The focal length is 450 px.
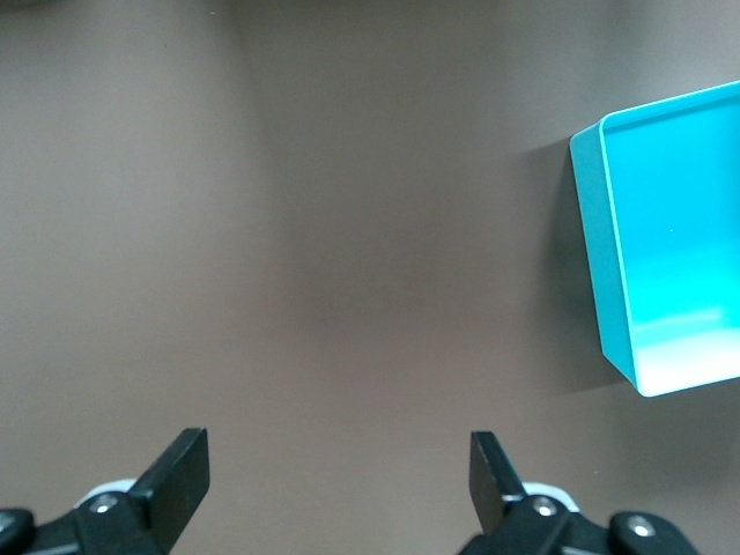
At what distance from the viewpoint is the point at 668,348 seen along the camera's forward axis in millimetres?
585

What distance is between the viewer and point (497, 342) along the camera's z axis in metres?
0.599

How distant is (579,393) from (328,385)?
0.344 m

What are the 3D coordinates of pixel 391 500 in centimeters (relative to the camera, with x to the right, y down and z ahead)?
(2.7, 31.8, 64.2)

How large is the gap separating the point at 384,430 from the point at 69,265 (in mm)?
477

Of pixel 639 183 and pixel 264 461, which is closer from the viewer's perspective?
pixel 639 183

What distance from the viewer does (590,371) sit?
60.5 centimetres

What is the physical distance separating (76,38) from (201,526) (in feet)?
2.213

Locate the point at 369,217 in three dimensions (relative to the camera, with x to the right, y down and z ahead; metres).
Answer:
(-0.004, -0.078, 0.572)

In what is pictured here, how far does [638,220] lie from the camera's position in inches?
22.44

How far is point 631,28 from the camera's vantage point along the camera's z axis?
52.9 cm

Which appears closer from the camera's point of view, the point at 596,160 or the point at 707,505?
the point at 596,160

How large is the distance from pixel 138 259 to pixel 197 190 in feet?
0.402

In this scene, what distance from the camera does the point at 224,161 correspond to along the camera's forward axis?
56.0 cm

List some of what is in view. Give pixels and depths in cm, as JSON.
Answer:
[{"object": "box", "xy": [590, 231], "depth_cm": 55.4}]

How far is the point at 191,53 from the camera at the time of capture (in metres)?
0.539

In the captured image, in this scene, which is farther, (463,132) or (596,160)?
(463,132)

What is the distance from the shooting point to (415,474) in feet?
2.082
